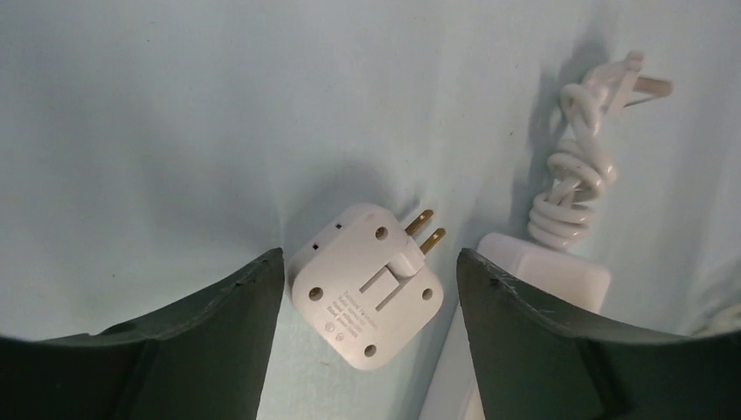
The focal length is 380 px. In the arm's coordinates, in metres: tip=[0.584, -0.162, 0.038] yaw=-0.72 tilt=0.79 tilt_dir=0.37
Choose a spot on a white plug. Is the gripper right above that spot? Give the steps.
White plug: pixel (366, 289)
Where the gripper would land: (365, 256)
Offset right in the picture ≈ 0.000 m
Offset up in the picture ≈ -0.014 m
Picture right, in the arm's axes = (cos(yaw), sin(yaw)) = (cos(-0.72), sin(-0.72)) = (0.752, -0.659)
Picture up, in the arm's axes = (-sin(yaw), cos(yaw)) = (0.659, 0.752)
Move = offset right × picture right + offset up × picture up = 0.000 × (0.752, -0.659) + (-0.014) × (0.659, 0.752) = (-0.009, -0.011) m
Goal = tip + move = (0.584, -0.162) + (-0.009, -0.011) = (0.575, -0.173) m
Length of the move = √((-0.009)² + (-0.011)²) = 0.014 m
Lined up (within 0.02 m)? 0.014 < 0.02, so yes
